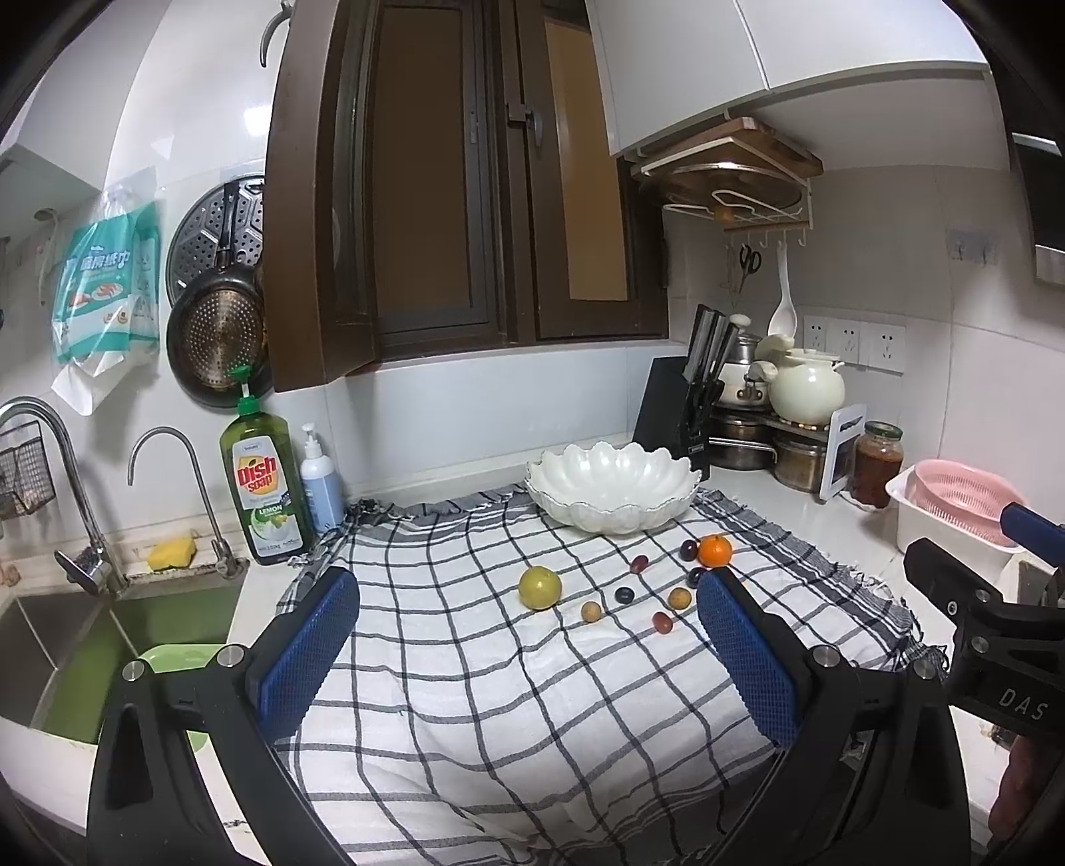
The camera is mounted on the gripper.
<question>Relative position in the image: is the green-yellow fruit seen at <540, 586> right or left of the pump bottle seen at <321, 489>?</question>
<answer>right</answer>
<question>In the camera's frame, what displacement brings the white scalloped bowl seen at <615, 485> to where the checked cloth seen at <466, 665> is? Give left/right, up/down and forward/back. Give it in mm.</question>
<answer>left 216, down 148 and back 365</answer>
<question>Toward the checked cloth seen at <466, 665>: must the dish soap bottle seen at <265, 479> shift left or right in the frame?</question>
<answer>right</answer>
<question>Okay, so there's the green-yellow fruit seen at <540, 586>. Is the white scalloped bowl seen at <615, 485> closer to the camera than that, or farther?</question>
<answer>farther</answer>
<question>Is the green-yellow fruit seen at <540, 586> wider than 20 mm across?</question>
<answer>Yep</answer>
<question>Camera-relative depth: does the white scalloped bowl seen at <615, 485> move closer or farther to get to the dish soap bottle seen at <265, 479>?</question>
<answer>closer</answer>
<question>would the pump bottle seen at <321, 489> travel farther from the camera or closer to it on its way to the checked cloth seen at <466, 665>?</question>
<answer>closer</answer>
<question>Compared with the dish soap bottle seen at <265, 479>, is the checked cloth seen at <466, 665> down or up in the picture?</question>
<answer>down</answer>
